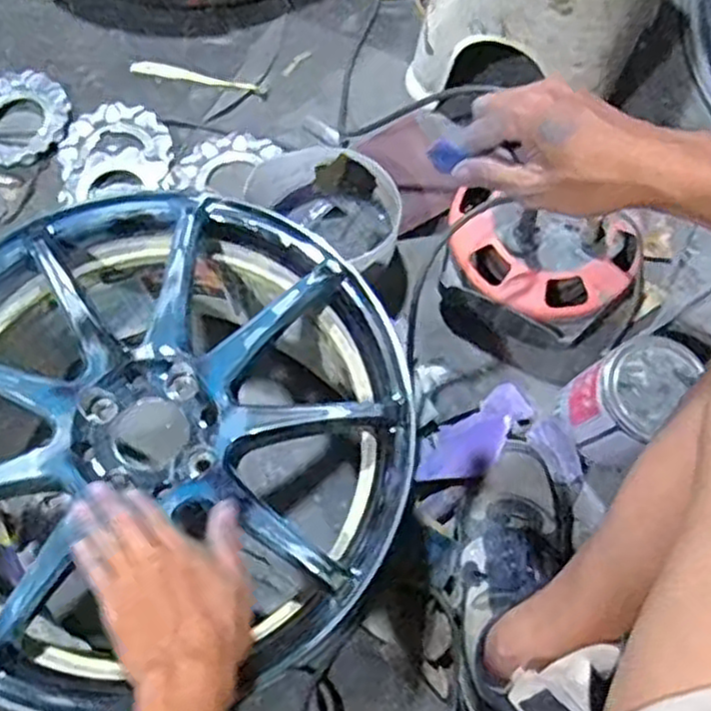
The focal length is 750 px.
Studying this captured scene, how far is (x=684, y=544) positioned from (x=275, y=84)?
73.5 centimetres

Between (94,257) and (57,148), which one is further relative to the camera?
(57,148)

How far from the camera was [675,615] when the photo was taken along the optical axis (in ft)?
1.542

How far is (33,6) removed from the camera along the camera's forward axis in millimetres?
1001

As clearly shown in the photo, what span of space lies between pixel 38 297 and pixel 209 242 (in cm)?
16.4

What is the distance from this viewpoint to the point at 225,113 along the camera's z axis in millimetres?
944

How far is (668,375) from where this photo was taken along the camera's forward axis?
705 millimetres

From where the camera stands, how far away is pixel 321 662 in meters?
0.707

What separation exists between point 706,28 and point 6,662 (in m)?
1.005

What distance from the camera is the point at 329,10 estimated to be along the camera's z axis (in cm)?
99.7

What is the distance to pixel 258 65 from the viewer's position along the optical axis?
3.184 ft

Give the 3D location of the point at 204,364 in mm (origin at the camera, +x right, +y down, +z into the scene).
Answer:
(-128, 8, 637)

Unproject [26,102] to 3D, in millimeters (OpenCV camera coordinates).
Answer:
(-409, -314, 933)

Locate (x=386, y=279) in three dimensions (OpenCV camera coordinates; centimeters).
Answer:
(3.7, -9.0, 89.0)

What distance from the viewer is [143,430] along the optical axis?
0.787 m

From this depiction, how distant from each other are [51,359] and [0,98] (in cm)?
38.1

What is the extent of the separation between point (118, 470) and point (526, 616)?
0.357m

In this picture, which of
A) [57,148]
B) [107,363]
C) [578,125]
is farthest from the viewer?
[57,148]

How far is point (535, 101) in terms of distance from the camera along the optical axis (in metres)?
0.459

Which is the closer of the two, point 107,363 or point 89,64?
point 107,363

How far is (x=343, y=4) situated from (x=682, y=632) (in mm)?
853

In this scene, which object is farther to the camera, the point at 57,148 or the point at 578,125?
the point at 57,148

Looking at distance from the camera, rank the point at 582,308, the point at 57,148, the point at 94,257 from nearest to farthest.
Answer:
the point at 94,257 < the point at 582,308 < the point at 57,148
